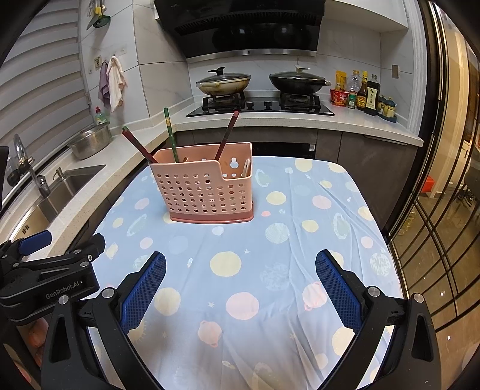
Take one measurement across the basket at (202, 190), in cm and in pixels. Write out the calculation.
Physical span: about 15.6 cm
Edge pixels: (200, 145), (203, 223)
Span in the image = sqrt((203 - 200)^2 + (223 - 145)^2) = 78 px
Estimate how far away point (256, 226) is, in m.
0.362
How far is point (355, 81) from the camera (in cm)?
86.8
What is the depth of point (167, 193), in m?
0.342
